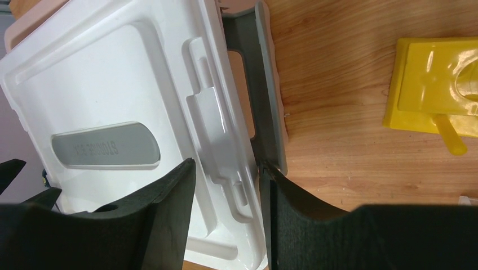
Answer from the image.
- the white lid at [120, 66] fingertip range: 9.6 cm
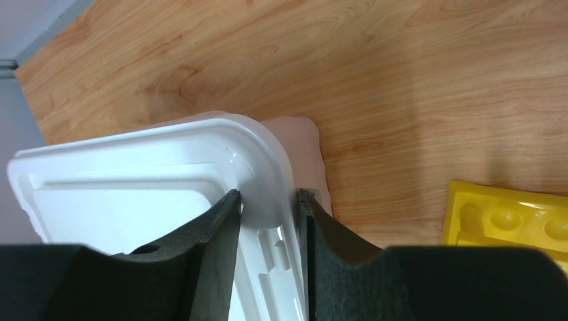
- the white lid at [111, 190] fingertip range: 11.6 cm
